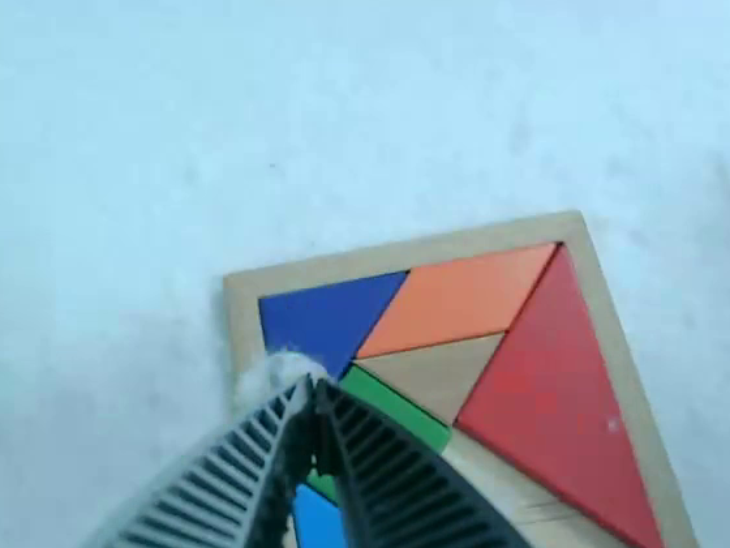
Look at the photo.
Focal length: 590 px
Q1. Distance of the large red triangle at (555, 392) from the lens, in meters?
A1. Estimated at 0.166 meters.

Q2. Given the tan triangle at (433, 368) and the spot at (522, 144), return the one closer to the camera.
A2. The nearer one is the tan triangle at (433, 368).

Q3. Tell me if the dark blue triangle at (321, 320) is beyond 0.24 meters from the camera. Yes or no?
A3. no

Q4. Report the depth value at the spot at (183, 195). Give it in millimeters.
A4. 179 millimeters.

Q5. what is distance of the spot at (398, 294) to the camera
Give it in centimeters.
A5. Roughly 16.9 centimeters from the viewpoint.

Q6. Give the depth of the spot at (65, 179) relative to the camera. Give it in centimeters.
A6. Its depth is about 17.8 centimeters.

